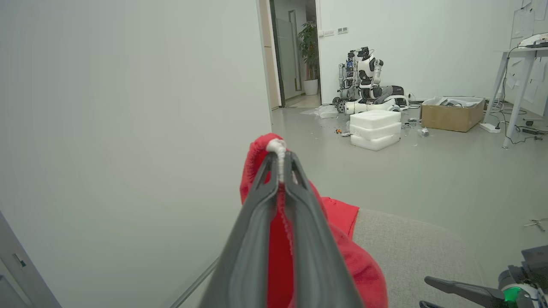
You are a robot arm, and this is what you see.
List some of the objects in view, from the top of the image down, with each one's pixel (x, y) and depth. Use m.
1. green potted plant: [308, 46], 4.706 m
2. white humanoid robot: [360, 90], 2.684 m
3. clear plastic bag: [329, 111], 3.311 m
4. cardboard box: [453, 118], 2.181 m
5. white foam block: [373, 119], 1.840 m
6. white foam block: [367, 134], 1.883 m
7. white foam block: [376, 144], 1.851 m

